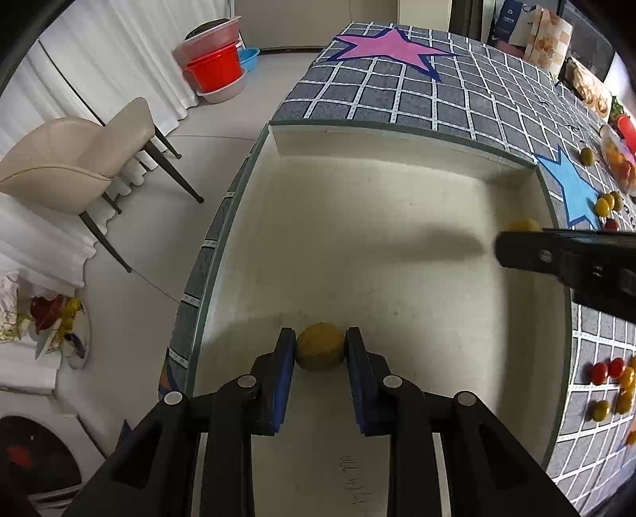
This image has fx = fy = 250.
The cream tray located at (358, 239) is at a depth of 14.9 centimeters.
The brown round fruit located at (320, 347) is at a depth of 10.8 centimeters.
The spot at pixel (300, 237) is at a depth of 15.4 centimeters.
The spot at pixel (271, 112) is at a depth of 102.9 centimeters.
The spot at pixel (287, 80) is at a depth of 113.3 centimeters.
